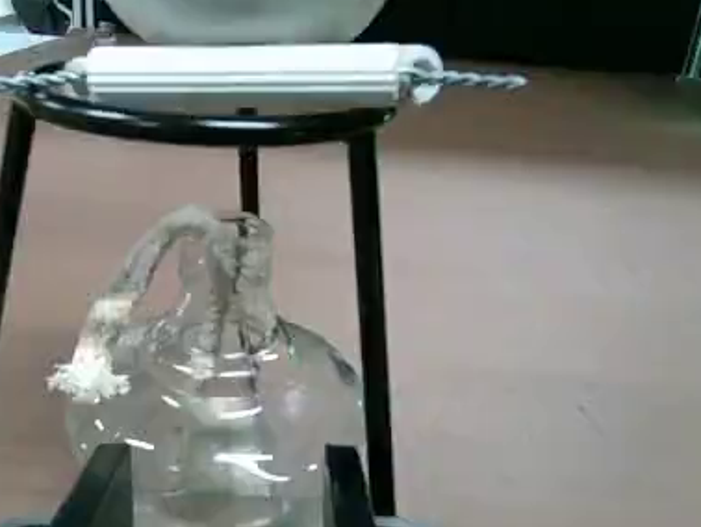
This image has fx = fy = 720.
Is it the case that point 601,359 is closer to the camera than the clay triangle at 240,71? No.
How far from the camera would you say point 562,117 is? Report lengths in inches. 34.9 in.
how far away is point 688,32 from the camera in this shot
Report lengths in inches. 54.7 in.
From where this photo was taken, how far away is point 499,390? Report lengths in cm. 29.4 cm.
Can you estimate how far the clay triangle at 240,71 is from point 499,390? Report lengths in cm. 20.9 cm.
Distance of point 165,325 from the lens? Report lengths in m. 0.166 m.
